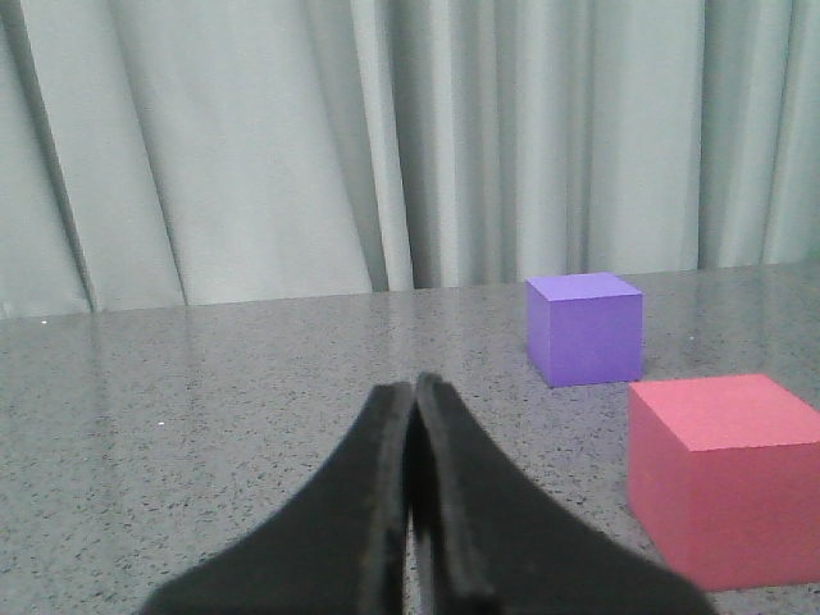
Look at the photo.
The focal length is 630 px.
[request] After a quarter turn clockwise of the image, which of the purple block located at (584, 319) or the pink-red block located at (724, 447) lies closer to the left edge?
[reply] the pink-red block
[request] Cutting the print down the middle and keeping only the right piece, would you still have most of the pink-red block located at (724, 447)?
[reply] yes
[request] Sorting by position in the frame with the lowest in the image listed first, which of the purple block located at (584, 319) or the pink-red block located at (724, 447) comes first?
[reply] the pink-red block
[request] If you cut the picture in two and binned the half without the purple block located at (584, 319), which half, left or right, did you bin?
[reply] left
